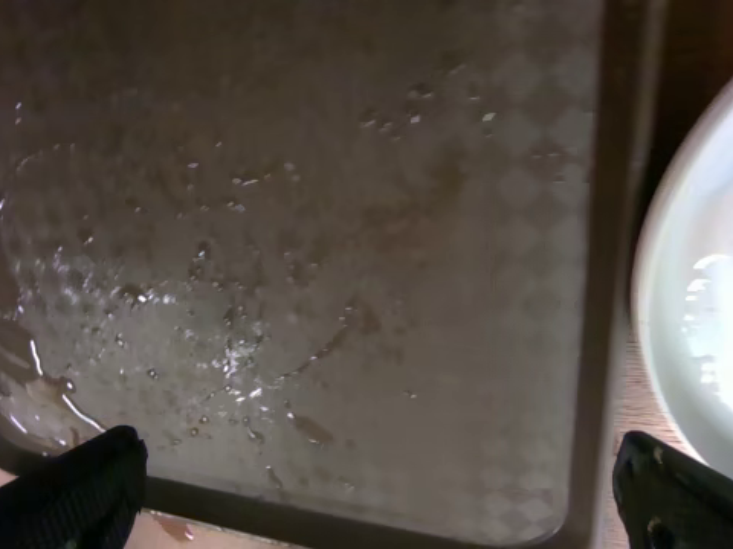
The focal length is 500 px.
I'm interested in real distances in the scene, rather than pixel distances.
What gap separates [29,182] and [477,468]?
0.259m

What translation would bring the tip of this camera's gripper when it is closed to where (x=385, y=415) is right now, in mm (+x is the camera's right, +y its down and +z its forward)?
(7, 31, 136)

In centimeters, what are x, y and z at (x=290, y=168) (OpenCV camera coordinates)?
(-3.0, -4.2, 19.7)

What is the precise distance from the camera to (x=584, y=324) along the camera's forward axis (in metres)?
0.181

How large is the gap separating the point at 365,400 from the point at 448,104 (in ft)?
0.446

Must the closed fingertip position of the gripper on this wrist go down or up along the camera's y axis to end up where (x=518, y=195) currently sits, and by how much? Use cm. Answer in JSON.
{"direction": "up", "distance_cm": 6.2}

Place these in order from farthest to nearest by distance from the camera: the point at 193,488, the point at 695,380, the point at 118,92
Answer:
the point at 193,488
the point at 118,92
the point at 695,380

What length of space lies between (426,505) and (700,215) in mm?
181

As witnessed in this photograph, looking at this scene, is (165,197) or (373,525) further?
(373,525)

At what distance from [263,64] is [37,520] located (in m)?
0.162

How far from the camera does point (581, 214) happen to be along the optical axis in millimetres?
167

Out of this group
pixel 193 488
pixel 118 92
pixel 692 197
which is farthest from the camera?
pixel 193 488

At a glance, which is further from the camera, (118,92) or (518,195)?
(118,92)

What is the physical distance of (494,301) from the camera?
0.190 m

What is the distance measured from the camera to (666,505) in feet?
0.254

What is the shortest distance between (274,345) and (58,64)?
0.156 m

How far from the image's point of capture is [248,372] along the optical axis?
250 mm

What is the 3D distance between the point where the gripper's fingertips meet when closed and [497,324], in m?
0.111

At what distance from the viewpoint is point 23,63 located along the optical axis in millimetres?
222

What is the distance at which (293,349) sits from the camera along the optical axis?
234mm

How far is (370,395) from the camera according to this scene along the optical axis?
229 mm

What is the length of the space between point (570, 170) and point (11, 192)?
0.269m

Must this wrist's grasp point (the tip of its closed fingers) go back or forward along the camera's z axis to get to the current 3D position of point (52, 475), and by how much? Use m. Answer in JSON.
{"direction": "back", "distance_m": 0.022}

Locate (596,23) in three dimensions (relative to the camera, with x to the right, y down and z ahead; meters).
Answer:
(0.068, -0.075, 0.144)

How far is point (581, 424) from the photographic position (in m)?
0.198

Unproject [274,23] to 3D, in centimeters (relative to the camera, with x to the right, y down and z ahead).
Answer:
(-3.3, -9.0, 17.7)

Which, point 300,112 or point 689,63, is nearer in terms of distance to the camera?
point 689,63
